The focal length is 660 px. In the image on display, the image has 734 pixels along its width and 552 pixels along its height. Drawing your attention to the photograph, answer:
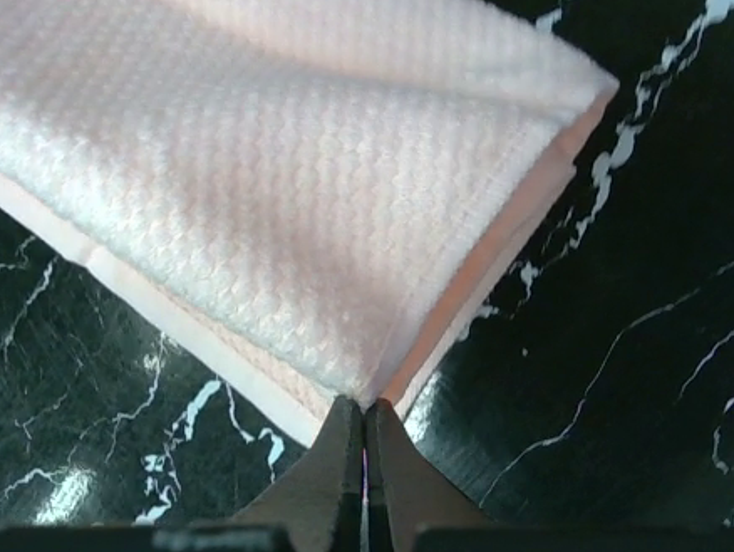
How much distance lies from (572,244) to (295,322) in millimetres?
92

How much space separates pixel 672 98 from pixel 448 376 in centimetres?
10.4

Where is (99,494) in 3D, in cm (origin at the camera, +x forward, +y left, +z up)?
(24.5, 10.2, -8.3)

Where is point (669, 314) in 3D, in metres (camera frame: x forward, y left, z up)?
(0.191, -0.089, -0.011)

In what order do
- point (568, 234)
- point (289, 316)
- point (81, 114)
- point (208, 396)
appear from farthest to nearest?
1. point (208, 396)
2. point (568, 234)
3. point (81, 114)
4. point (289, 316)

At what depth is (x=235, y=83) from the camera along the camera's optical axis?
17.3 cm

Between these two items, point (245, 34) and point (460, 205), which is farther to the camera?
point (245, 34)

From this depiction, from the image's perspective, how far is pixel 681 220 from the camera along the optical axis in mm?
189

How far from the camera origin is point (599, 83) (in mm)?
165

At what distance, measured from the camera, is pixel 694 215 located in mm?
188

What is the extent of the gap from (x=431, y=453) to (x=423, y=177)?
0.320 ft

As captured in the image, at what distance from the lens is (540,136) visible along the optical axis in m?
0.154

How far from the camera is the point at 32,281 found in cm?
24.7

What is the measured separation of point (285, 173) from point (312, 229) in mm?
16

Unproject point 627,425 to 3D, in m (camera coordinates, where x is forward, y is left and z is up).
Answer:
(0.195, -0.079, -0.045)

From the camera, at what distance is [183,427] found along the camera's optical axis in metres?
0.234

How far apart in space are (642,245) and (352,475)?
13.1 centimetres

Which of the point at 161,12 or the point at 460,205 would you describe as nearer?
the point at 460,205

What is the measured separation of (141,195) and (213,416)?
9.6 cm

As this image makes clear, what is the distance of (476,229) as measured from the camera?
152mm

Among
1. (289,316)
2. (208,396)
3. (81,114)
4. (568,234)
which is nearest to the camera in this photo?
(289,316)

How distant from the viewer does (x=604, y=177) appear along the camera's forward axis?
0.193 meters
